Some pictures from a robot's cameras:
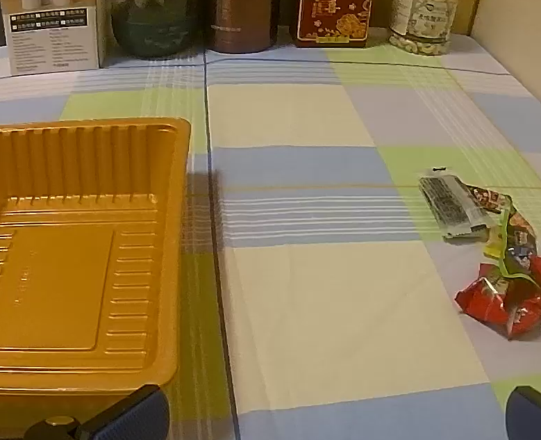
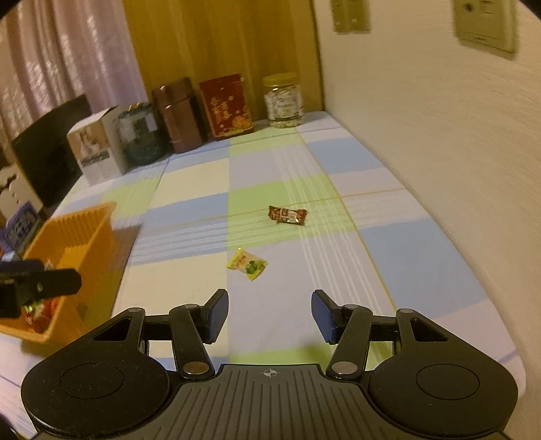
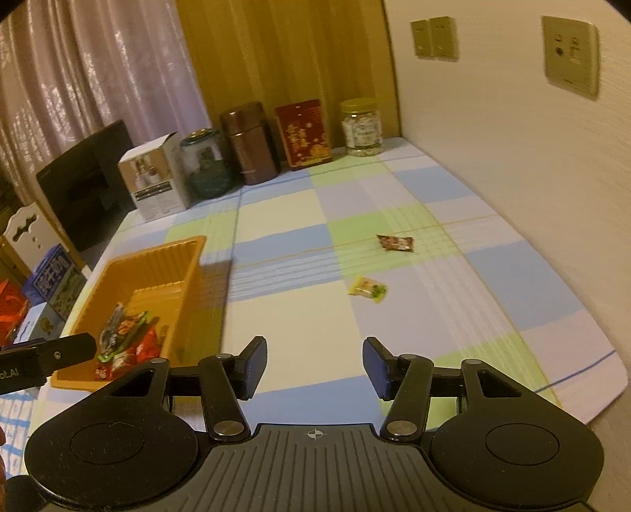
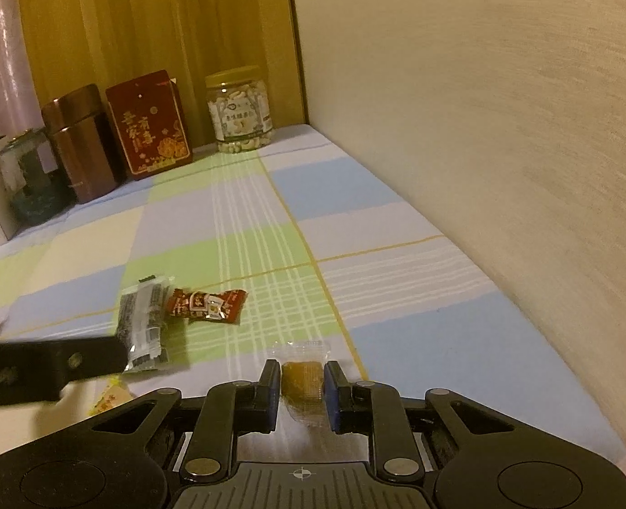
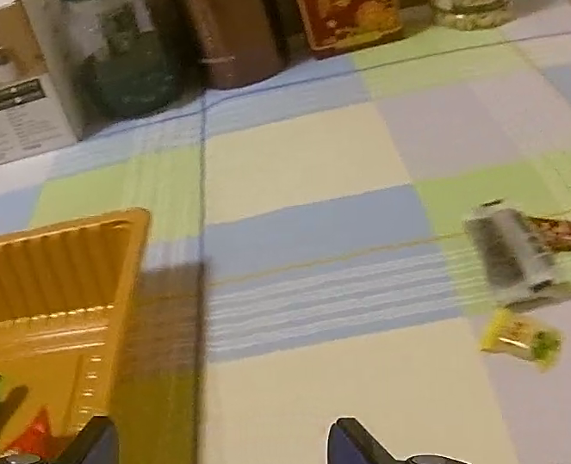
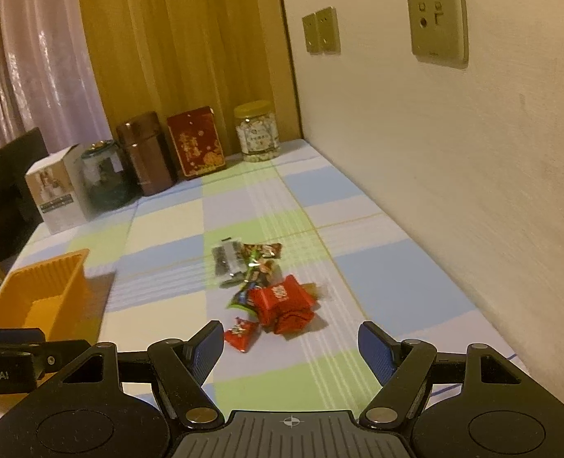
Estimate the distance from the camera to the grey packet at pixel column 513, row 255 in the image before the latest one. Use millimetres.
386 mm
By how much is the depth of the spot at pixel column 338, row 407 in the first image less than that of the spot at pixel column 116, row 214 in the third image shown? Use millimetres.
528 mm
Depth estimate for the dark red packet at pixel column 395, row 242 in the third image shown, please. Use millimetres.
414 mm
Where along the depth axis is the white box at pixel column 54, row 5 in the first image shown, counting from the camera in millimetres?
595 mm
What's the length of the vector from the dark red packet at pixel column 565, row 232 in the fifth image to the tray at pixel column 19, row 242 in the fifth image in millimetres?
386 mm
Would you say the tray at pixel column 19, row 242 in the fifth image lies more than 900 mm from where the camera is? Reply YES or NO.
NO
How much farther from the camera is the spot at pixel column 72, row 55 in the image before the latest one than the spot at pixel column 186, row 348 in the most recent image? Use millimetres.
579 mm
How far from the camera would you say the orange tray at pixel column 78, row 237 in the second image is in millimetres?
399 mm
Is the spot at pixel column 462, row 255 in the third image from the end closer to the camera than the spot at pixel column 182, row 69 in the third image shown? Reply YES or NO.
YES
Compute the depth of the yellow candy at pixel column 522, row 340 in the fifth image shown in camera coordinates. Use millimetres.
354 mm
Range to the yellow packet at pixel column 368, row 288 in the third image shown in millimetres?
373 mm
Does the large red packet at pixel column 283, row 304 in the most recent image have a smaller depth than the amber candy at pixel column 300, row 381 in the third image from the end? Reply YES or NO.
NO
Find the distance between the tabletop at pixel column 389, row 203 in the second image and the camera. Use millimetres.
352 mm
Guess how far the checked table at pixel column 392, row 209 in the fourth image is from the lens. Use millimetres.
329 mm
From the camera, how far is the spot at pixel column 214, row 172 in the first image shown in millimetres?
495 mm
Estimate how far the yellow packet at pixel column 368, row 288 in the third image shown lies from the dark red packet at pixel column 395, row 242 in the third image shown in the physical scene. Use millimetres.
90 mm
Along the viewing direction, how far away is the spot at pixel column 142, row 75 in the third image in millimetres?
1117 mm
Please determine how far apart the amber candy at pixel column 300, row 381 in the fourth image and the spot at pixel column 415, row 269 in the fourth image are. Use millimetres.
154 mm
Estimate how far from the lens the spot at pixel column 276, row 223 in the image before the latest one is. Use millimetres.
503 mm
